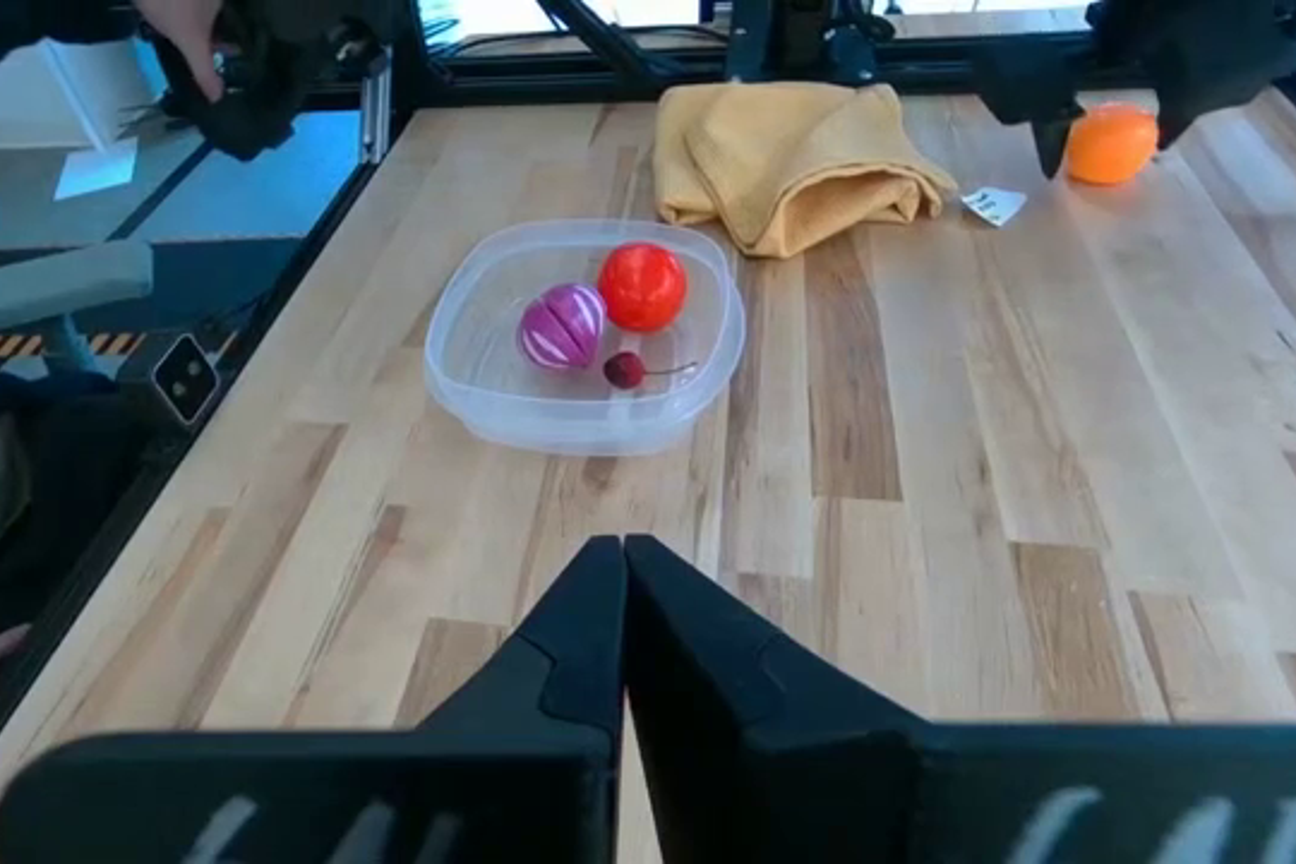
- To head to the red round fruit at (644, 286), should the orange toy fruit at (1112, 140) move down or up in the image?
= down
- Is the red round fruit at (644, 286) narrow enough to fit in a gripper that opens to 30 mm? Reply YES or NO.
= NO.
- Seen from the wrist camera, is moving the small cherry toward the orange toy fruit at (1112, 140) a move to the right or to the left?
= right
- From the viewpoint of the camera, is the red round fruit at (644, 286) to the right or left of the orange toy fruit at (1112, 140)?
= left
- In the image, is the small cherry up or down from the orange toy fruit at (1112, 140)?
= down
